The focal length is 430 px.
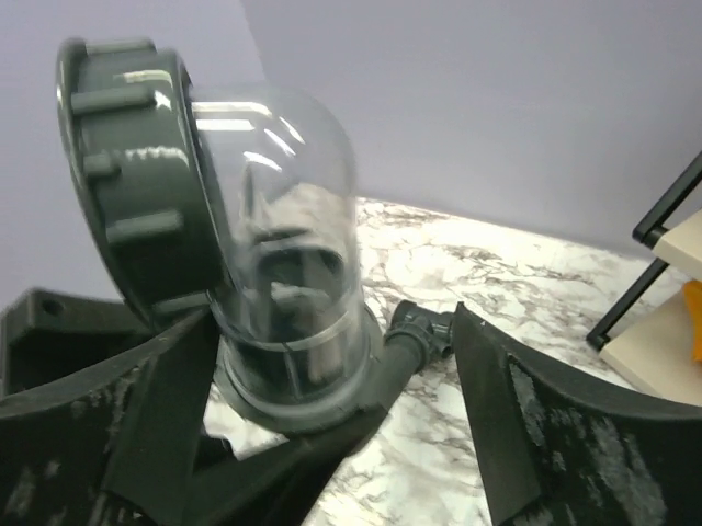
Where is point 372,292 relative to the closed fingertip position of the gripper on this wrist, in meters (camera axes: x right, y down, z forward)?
(0.037, 0.026, 0.582)

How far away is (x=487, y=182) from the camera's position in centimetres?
74.2

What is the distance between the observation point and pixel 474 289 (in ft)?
2.29

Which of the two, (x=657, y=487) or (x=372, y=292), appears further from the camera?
(x=372, y=292)

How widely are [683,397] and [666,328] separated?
3.87 inches

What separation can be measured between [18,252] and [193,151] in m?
0.55

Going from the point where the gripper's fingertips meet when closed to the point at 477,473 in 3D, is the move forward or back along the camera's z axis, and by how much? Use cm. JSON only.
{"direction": "forward", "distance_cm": 36.7}

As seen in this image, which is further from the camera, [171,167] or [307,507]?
[307,507]

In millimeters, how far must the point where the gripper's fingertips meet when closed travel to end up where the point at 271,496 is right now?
69

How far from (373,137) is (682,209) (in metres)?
0.50

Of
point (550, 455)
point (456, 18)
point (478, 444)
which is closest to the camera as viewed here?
point (550, 455)

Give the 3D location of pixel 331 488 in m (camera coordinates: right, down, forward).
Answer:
(-0.028, 0.277, 0.532)

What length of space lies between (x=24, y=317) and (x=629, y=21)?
2.063ft

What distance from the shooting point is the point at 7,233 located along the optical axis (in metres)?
0.49

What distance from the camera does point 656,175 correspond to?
1.964ft

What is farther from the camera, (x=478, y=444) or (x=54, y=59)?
(x=54, y=59)

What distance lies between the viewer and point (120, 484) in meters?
0.08

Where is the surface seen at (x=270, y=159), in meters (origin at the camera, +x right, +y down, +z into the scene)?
(-0.019, -0.025, 0.100)

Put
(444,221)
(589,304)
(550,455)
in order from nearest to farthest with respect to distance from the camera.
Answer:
(550,455)
(589,304)
(444,221)

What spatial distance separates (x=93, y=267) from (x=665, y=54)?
2.534 feet

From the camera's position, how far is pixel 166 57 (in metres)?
0.10

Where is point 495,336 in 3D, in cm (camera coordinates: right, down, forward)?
(3.7, 1.9, 11.4)

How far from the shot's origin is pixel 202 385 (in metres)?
0.13

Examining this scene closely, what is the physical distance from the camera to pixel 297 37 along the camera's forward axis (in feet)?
2.35

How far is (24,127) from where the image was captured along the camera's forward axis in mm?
484

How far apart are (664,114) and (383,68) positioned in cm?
39.5

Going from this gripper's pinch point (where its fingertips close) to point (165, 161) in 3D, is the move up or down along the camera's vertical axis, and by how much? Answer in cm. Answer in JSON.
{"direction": "up", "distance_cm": 4.1}
